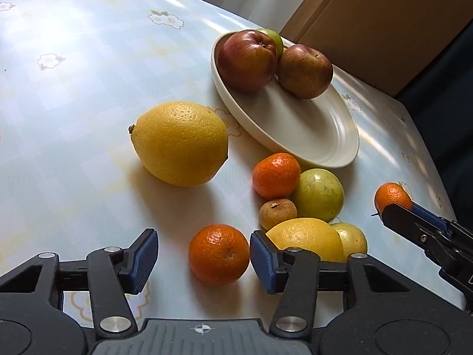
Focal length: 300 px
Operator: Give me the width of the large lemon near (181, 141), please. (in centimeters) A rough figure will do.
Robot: 6 cm
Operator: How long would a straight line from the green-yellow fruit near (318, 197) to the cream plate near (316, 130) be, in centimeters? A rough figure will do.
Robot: 13 cm
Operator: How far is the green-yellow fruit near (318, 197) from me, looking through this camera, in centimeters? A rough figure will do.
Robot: 22 cm
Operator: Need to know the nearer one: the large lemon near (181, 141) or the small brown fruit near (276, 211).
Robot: The large lemon
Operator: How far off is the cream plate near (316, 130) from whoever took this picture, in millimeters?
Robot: 324 mm
